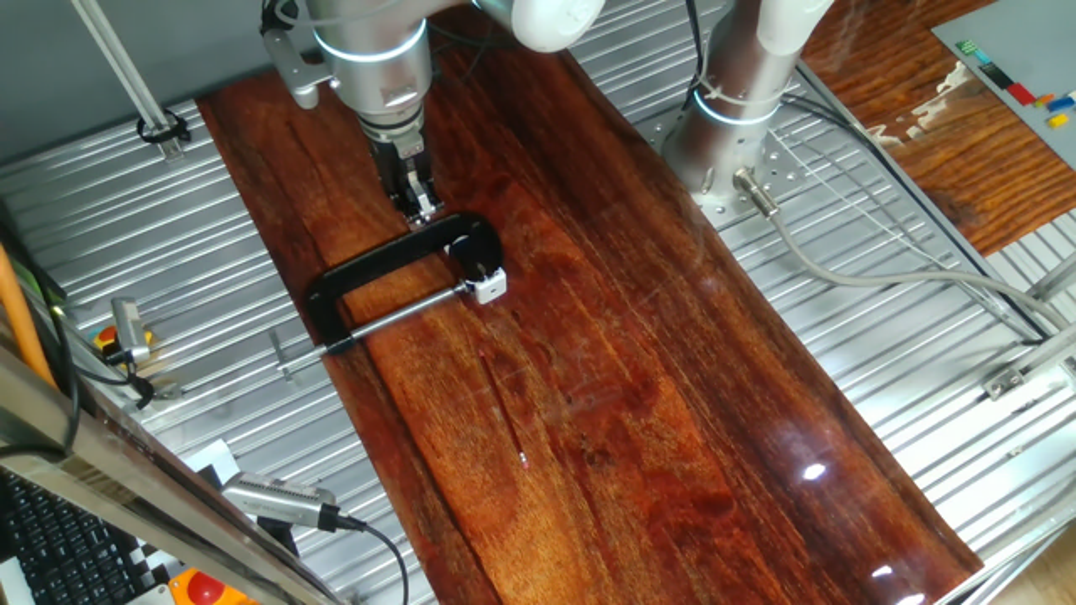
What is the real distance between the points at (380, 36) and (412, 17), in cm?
3.4
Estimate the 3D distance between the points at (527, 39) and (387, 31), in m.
0.122
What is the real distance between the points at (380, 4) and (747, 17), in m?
0.493
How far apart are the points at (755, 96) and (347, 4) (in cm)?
60.1
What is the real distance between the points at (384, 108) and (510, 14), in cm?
17.0
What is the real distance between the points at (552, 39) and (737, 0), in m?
0.395
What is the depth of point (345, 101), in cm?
74.1
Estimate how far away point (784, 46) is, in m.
0.955
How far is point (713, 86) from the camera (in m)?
1.046
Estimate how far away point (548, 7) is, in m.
0.613
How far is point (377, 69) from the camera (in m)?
0.692
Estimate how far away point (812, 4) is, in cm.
90.3
